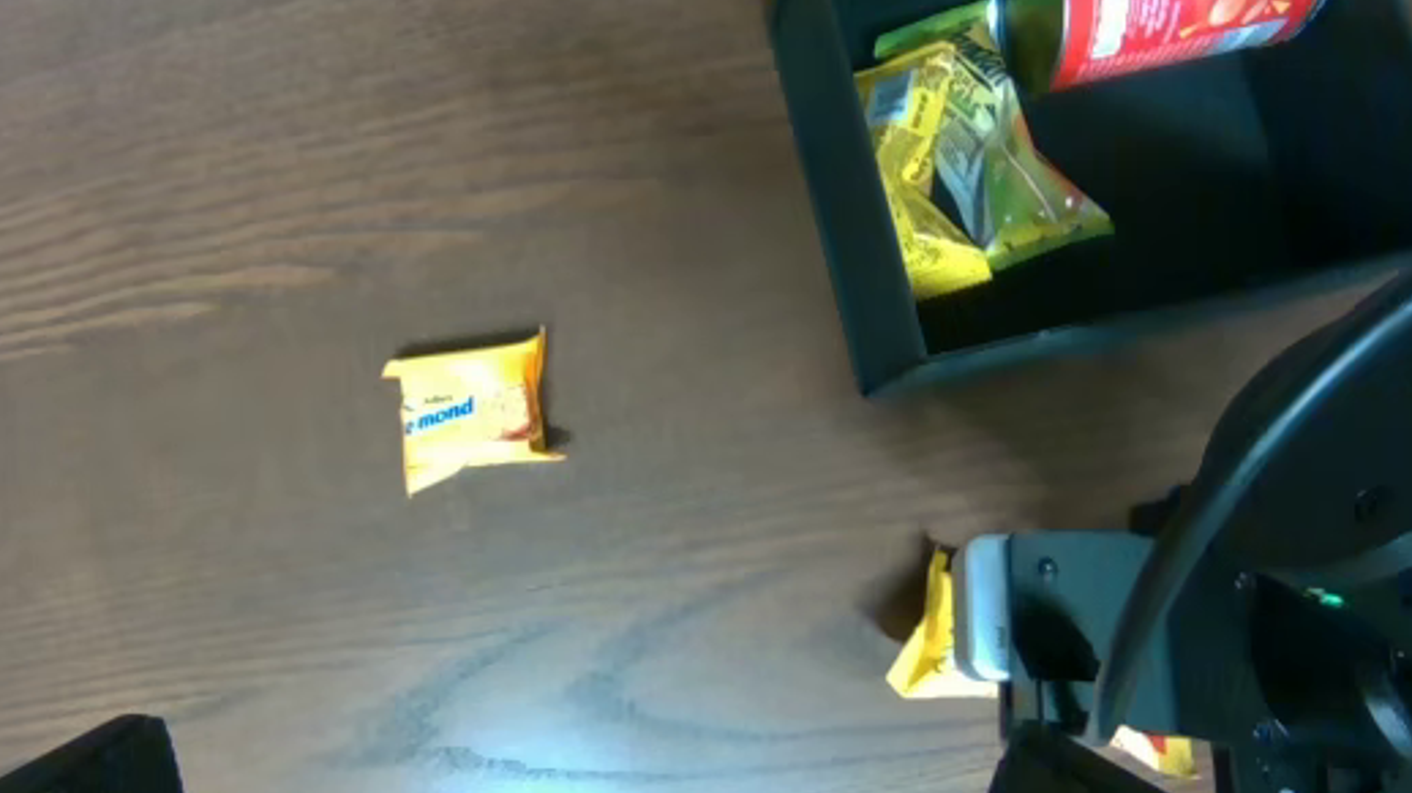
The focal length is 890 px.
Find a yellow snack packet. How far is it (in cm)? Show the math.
Pixel: (470, 388)
Edge pixels: (402, 427), (538, 399)
Span in pixels = sqrt((538 - 402)^2 + (427 - 399)^2) = 139 px
Actual span ≈ 6.1 cm
Distance from the camera = focal length * actual span / span in pixels = 890 * 6.1 / 139 = 39.1 cm
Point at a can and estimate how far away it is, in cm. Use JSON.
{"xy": [1094, 20], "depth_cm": 33.3}
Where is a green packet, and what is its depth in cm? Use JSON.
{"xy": [1026, 216], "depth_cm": 35.9}
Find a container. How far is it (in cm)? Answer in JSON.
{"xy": [1252, 153], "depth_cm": 38.3}
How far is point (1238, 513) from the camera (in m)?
0.181
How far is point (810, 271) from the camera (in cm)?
39.9
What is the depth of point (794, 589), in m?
0.390
